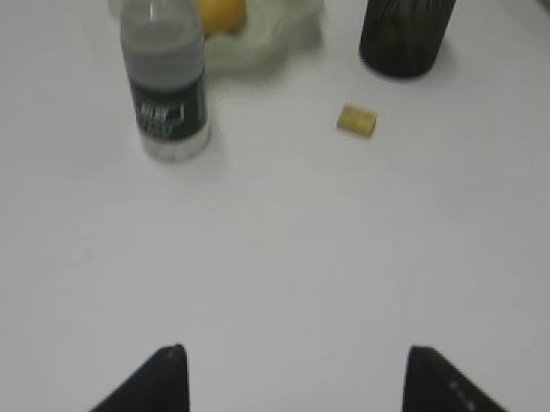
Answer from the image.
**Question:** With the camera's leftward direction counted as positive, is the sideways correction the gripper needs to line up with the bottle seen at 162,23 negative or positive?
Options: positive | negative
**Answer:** positive

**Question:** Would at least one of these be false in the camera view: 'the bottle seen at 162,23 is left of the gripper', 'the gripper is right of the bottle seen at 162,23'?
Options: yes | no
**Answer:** no

